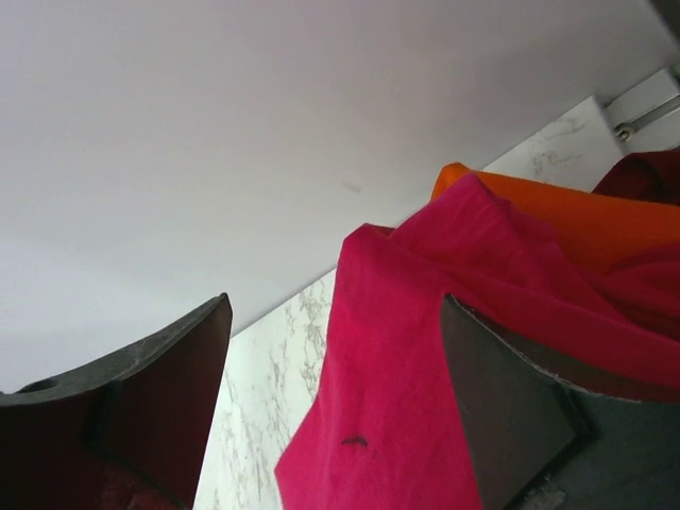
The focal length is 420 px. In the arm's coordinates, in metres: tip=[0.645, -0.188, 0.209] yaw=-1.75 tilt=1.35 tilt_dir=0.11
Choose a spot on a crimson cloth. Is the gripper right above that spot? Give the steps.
Crimson cloth: at (648, 175)
Where the gripper would land: (405, 325)
Error right in the picture ≈ 0.067 m
Error up in the picture ≈ 0.088 m
Picture right, in the arm's axes = (cos(yaw), sin(yaw)) = (cos(-1.75), sin(-1.75)) = (-0.178, -0.984)
Picture up, in the arm's axes = (-sin(yaw), cos(yaw)) = (0.984, -0.178)
Move = error right × picture right + error up × picture up = 0.067 × (-0.178, -0.984) + 0.088 × (0.984, -0.178) = (0.075, -0.082) m
New position = tip + move = (0.645, -0.188) + (0.075, -0.082) = (0.720, -0.270) m
Distance to move = √(0.075² + (-0.082)²) = 0.111 m
Lined up (within 0.02 m)? 0.111 ≥ 0.02, so no
